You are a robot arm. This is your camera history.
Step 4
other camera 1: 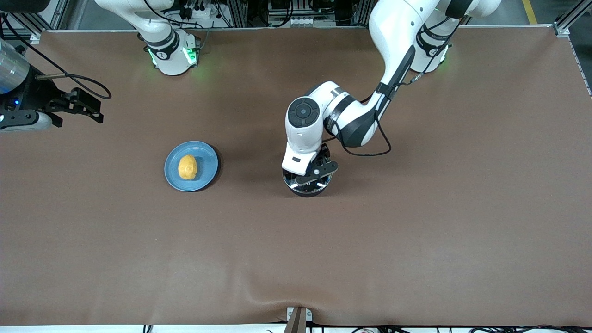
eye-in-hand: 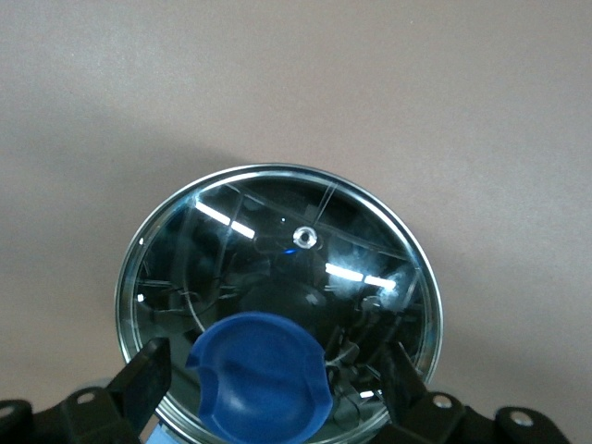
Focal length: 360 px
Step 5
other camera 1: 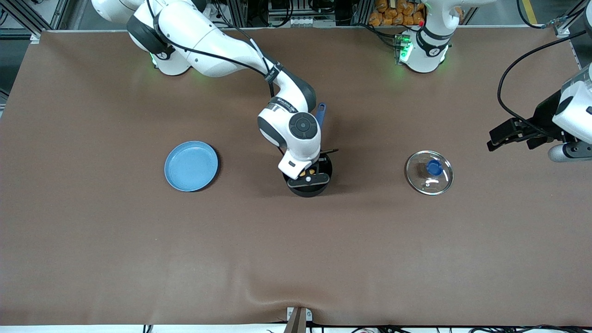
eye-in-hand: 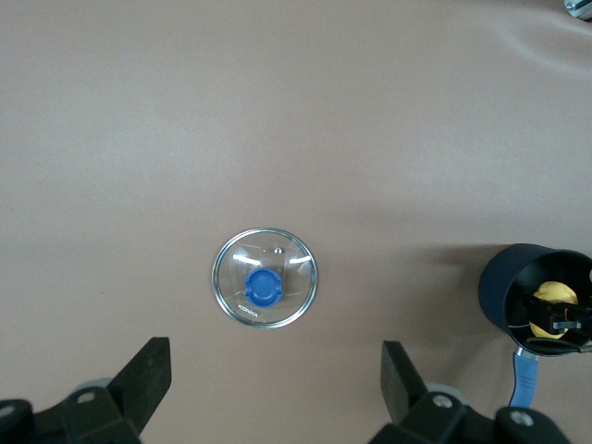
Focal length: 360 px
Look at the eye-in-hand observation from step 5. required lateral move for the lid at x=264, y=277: left
